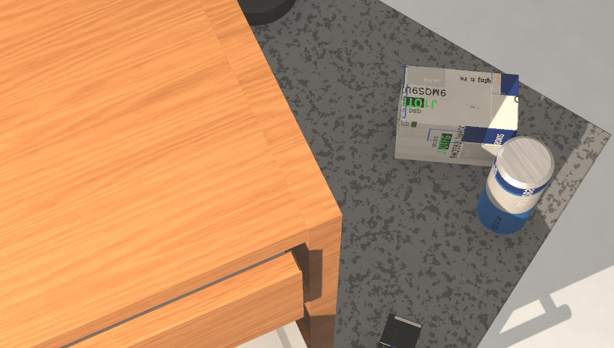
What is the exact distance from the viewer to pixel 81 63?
51.6 cm

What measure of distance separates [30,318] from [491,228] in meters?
0.662

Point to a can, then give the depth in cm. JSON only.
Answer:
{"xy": [515, 184], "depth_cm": 94.1}

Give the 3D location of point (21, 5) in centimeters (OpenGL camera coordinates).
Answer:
(-14.6, 8.6, -53.0)

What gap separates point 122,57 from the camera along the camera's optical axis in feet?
1.698

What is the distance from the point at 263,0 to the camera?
113.0 centimetres

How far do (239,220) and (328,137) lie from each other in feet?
2.056

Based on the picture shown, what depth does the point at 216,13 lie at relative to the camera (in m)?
0.526

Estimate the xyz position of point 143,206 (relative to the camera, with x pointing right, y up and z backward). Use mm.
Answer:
(-77, -15, -487)

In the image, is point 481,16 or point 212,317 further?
point 481,16

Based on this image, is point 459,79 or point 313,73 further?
point 313,73

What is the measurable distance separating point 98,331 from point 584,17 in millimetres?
1573

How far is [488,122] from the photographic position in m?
1.009

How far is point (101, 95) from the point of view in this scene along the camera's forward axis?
0.509m

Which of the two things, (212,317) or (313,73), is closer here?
(212,317)

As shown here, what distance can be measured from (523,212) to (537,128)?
0.465ft

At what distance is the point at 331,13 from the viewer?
45.81 inches

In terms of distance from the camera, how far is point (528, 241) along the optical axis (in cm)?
105.8
